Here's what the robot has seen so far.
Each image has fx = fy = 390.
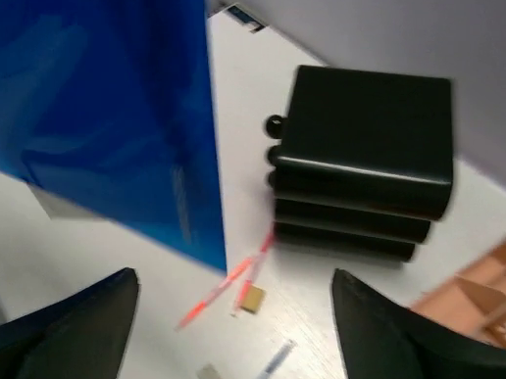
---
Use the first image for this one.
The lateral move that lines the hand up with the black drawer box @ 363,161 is 13 cm right.
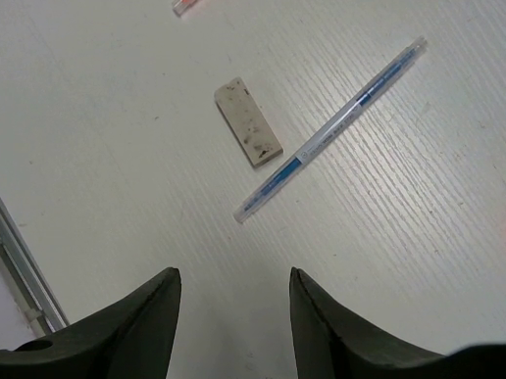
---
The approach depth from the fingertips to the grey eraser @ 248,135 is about 12 cm.
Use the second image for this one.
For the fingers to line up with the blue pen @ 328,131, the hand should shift 5 cm right.
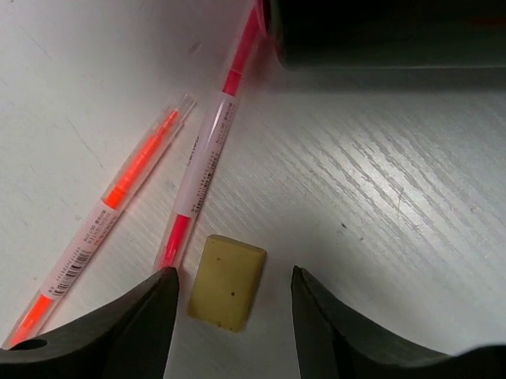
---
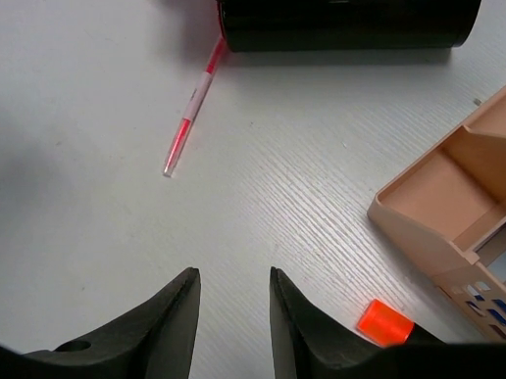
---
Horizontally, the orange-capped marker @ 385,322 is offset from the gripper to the right.
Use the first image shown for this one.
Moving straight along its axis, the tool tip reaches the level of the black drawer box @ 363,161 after 24 cm.
